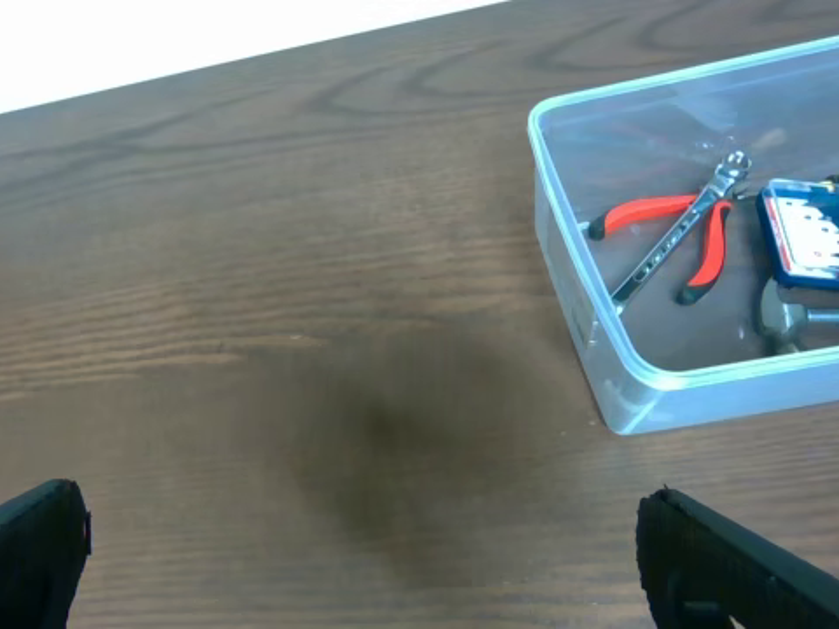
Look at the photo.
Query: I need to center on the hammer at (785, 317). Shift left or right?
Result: Right.
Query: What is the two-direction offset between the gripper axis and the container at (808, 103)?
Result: 277 mm to the right and 37 mm up.
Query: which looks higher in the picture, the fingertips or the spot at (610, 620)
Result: The fingertips.
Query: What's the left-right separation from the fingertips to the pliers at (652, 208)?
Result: 194 mm to the right.
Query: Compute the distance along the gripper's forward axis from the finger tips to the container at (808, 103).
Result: About 303 mm.
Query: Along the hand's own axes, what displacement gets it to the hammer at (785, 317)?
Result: 243 mm to the right, 71 mm down and 221 mm forward.
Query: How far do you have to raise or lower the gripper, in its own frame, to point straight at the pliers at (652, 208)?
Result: 31 mm down.
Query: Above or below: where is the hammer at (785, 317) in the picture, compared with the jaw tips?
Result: Above.
